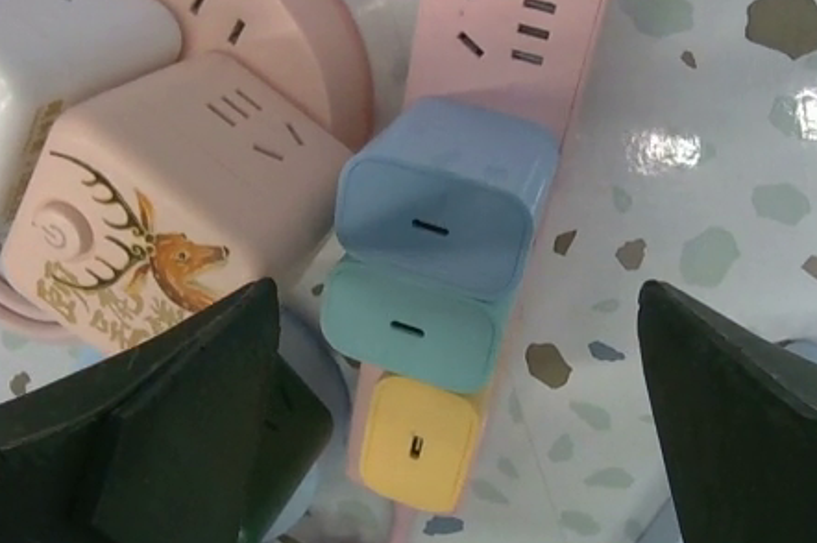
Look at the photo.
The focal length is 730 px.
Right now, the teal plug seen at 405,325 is 2.2cm from the gripper tips.
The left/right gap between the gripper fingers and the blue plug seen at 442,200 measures 0.3cm left.
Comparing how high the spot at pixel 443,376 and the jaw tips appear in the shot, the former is lower.
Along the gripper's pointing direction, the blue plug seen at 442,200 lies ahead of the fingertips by 1.6cm.
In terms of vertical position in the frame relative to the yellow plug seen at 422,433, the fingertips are further up.
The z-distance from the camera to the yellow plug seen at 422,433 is 17.9cm.
